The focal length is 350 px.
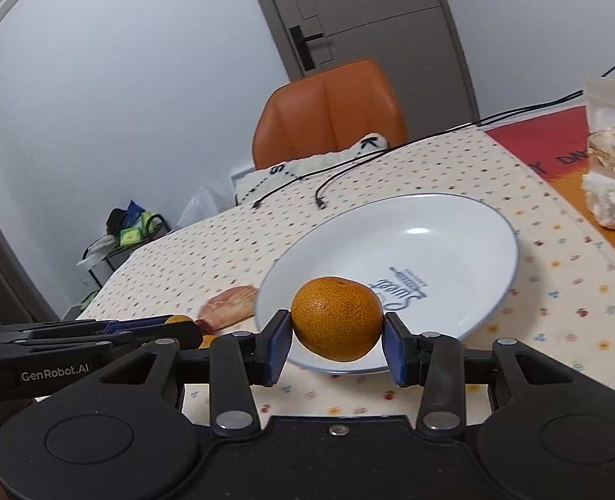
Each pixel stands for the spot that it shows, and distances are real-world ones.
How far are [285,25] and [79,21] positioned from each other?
4.186ft

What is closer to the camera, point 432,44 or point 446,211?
point 446,211

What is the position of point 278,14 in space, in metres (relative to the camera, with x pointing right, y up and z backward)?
(-0.165, 1.140, -1.451)

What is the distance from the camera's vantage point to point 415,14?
1409 mm

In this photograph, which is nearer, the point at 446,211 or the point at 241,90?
the point at 446,211

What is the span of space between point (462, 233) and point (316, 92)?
32.72 inches

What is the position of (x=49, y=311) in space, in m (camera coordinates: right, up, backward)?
(-2.113, -0.518, -2.289)

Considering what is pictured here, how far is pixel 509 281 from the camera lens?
0.188m

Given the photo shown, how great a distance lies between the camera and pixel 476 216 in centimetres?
27.0

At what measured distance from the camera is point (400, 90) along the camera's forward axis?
1620 mm

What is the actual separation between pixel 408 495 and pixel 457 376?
38 millimetres

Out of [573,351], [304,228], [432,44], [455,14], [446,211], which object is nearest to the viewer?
[573,351]

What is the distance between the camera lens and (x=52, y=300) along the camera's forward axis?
2.349 metres

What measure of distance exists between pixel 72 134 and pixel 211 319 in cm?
215.2

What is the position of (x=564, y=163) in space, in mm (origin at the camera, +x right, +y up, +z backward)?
(311, 104, -339)

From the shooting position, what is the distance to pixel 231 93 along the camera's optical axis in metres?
1.678

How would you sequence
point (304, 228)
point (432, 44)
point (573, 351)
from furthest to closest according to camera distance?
point (432, 44) > point (304, 228) > point (573, 351)

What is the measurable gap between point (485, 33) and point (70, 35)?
7.352 ft

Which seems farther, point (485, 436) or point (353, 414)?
point (353, 414)

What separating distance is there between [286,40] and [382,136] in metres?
1.048

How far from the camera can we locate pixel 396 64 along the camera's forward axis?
155.1cm

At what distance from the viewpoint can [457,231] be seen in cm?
28.5

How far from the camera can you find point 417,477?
44mm
